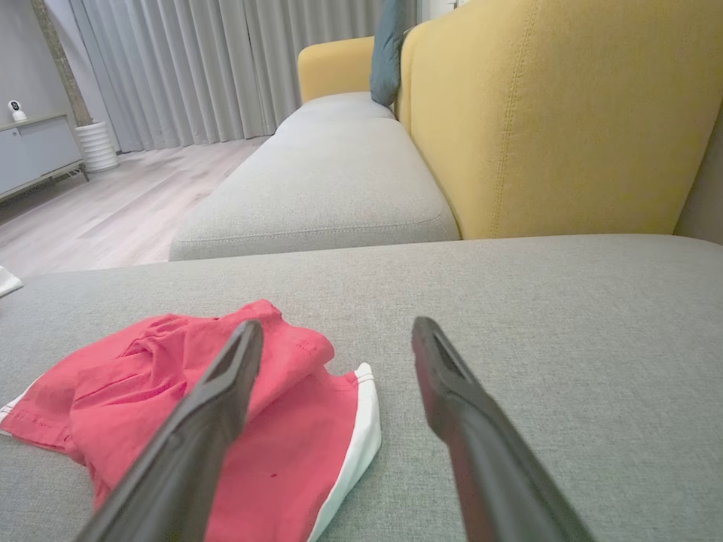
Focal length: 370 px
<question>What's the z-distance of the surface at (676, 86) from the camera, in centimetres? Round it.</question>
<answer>~50 cm</answer>
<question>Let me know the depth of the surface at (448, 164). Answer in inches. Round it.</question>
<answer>~31 in</answer>
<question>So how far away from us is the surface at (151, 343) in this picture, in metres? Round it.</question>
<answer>~0.21 m</answer>
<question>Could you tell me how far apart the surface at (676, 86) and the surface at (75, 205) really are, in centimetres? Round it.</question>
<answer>~279 cm</answer>
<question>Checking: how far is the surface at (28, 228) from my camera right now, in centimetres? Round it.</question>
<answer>~193 cm</answer>
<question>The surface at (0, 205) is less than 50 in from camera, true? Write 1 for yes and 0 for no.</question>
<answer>0</answer>
